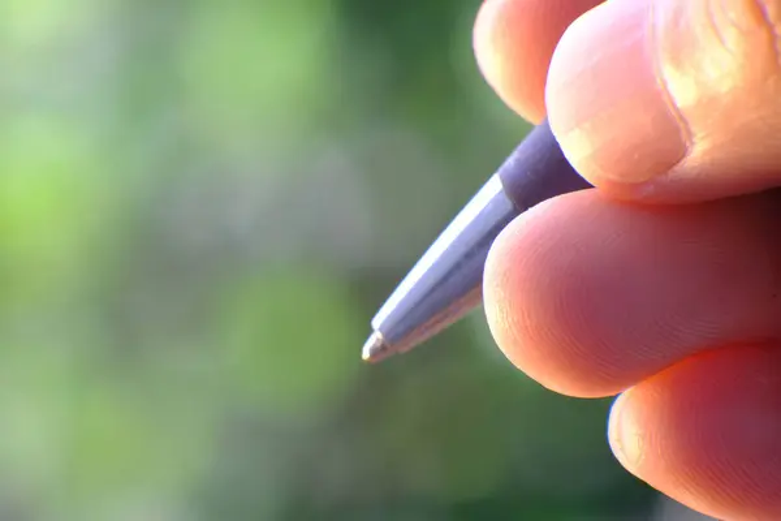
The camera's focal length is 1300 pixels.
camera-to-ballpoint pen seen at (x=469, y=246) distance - 0.108 m
